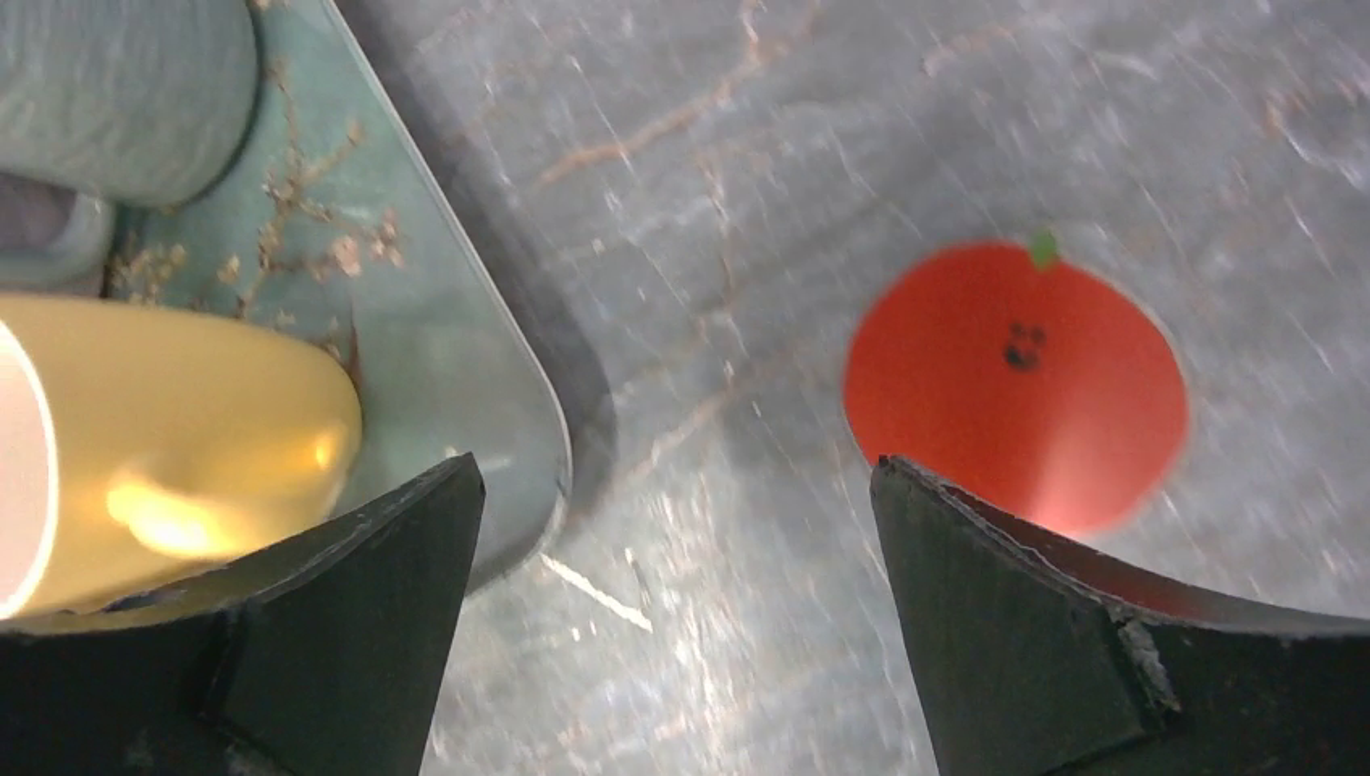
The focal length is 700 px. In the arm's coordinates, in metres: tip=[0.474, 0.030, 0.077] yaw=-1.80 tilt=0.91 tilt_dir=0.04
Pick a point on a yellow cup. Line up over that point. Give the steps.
Yellow cup: pixel (183, 416)
Where the gripper would land: (745, 442)
Error right in the picture ≈ -0.131 m
Error up in the picture ≈ 0.010 m
Picture right, in the arm's axes = (cos(yaw), sin(yaw)) = (cos(-1.80), sin(-1.80)) = (-0.227, -0.974)
Picture up, in the arm's axes = (-sin(yaw), cos(yaw)) = (0.974, -0.227)
Move = error right × picture right + error up × picture up = -0.131 × (-0.227, -0.974) + 0.010 × (0.974, -0.227) = (0.039, 0.125) m
Target = tip + move = (0.474, 0.030) + (0.039, 0.125) = (0.513, 0.155) m
Distance to move = √(0.039² + 0.125²) = 0.131 m
Lined up to begin with (within 0.02 m)? 0.131 ≥ 0.02, so no
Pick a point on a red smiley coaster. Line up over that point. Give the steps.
Red smiley coaster: pixel (1015, 383)
Where the gripper would land: (745, 442)
Error right in the picture ≈ 0.074 m
Error up in the picture ≈ 0.018 m
Picture right, in the arm's axes = (cos(yaw), sin(yaw)) = (cos(-1.80), sin(-1.80)) = (-0.227, -0.974)
Picture up, in the arm's axes = (-sin(yaw), cos(yaw)) = (0.974, -0.227)
Move = error right × picture right + error up × picture up = 0.074 × (-0.227, -0.974) + 0.018 × (0.974, -0.227) = (0.001, -0.076) m
Target = tip + move = (0.474, 0.030) + (0.001, -0.076) = (0.475, -0.046) m
Distance to move = √(0.001² + (-0.076)²) = 0.076 m
Lined up to begin with (within 0.02 m)? 0.076 ≥ 0.02, so no
